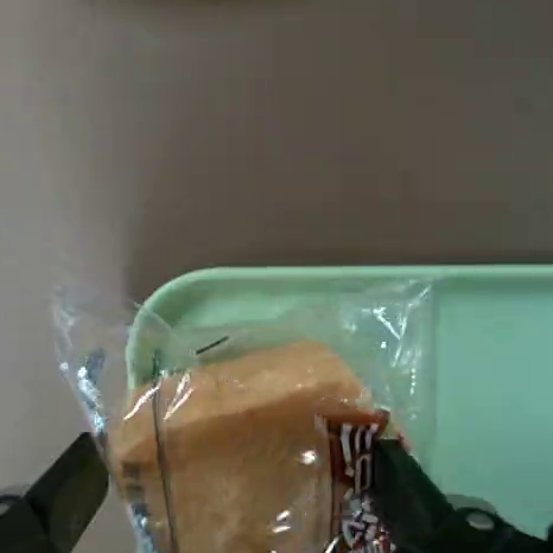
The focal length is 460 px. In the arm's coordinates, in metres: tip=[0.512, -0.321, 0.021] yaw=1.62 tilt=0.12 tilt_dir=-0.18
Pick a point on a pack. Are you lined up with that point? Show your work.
Pack: at (243, 450)
Where the gripper would land: (244, 440)
Offset right in the image ≈ 0.003 m
Offset up in the image ≈ 0.012 m, after correcting for the viewing angle (in raw pixels, the point is below the landing spot)
Image right, in the arm's axes = (cos(yaw), sin(yaw)) = (cos(1.62), sin(1.62)) = (-0.049, 0.999)
Image up, in the arm's axes = (-sin(yaw), cos(yaw)) = (-0.999, -0.049)
Move = offset right · image right + offset up · image up = 0.003 · (-0.049, 0.999) + 0.012 · (-0.999, -0.049) = (-0.012, 0.002) m
New position = tip + move = (0.512, -0.321) + (-0.012, 0.002) = (0.500, -0.319) m
Distance to move = √((-0.012)² + 0.002²) = 0.012 m
Lined up (within 0.02 m)? 0.012 < 0.02, so yes
